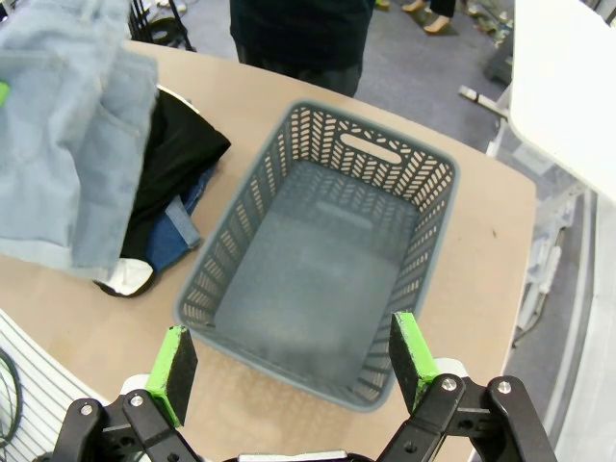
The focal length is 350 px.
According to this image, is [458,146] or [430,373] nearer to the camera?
[430,373]

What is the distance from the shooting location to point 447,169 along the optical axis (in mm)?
396

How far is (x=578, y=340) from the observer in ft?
4.184

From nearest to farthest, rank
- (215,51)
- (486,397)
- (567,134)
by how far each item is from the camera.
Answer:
1. (486,397)
2. (567,134)
3. (215,51)

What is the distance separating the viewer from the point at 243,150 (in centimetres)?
52.3

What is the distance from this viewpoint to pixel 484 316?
44.9cm

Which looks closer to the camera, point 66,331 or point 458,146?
point 66,331

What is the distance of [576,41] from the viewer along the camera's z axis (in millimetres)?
767

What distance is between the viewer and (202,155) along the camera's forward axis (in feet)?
1.447

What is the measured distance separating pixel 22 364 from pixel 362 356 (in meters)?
0.550

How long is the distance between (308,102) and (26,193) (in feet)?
1.077

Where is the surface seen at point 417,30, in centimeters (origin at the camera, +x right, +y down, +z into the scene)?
(74.0, -140.2, 196.9)

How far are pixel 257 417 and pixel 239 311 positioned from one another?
0.139m

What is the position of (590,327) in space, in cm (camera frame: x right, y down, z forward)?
(138.9, 43.4, 126.1)

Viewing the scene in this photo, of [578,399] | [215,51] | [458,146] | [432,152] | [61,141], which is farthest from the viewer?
[215,51]

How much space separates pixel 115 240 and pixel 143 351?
164mm

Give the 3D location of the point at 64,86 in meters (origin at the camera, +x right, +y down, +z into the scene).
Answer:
(-0.214, -0.135, 0.232)

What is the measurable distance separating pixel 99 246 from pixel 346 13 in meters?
0.571

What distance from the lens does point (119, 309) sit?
1.416 feet

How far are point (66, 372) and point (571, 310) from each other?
1935 millimetres

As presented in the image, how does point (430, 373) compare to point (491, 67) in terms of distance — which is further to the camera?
point (491, 67)

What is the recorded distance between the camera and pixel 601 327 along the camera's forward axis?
118.0 centimetres

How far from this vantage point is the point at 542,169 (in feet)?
5.076
